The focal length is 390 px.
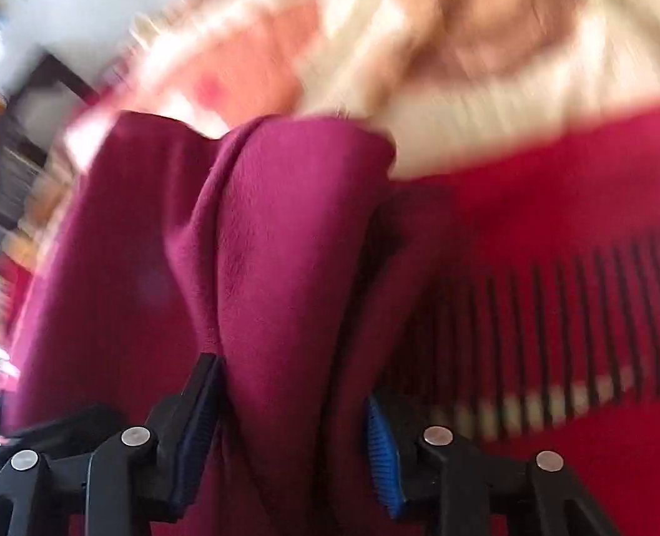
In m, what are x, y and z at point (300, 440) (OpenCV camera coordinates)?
(-0.007, 0.047, 0.097)

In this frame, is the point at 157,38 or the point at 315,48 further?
the point at 157,38

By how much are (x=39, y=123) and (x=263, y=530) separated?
2390mm

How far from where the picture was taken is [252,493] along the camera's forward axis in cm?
10.3

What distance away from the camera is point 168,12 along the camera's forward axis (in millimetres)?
488

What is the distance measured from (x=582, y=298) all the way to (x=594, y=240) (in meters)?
0.03

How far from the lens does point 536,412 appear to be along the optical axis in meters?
0.12

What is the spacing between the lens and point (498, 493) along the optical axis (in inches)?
2.61

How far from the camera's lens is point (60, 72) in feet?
4.27

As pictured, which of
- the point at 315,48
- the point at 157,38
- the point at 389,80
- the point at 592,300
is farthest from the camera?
the point at 157,38

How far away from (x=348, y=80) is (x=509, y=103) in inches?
4.08

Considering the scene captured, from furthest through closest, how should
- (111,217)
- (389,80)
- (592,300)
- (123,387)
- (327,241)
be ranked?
(389,80) → (111,217) → (123,387) → (592,300) → (327,241)

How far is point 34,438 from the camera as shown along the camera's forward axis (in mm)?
108

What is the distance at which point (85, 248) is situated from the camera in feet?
0.53

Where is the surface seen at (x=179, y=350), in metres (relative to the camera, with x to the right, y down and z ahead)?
(-0.065, 0.036, 0.156)

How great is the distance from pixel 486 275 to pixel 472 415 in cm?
5.8

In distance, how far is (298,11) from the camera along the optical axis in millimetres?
256

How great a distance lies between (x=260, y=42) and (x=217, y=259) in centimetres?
22.7

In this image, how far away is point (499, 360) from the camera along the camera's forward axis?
0.14 m

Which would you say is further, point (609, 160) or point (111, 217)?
point (111, 217)

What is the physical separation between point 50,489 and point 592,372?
16.7 centimetres

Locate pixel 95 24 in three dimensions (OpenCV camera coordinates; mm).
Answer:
(-954, -1035, 1145)

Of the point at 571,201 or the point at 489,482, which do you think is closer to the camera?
the point at 489,482
